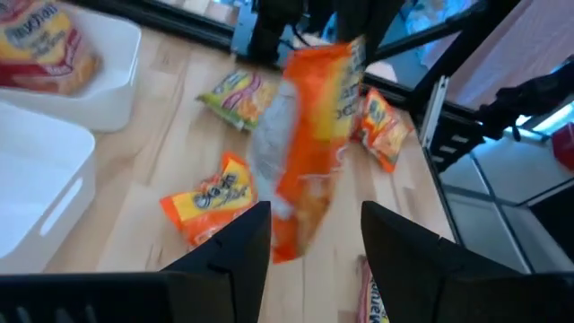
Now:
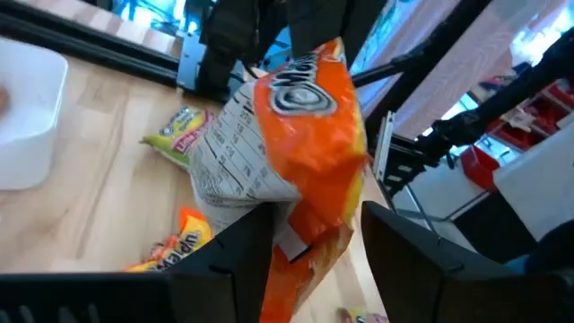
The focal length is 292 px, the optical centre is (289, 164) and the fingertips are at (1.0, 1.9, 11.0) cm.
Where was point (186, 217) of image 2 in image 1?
[227, 161]
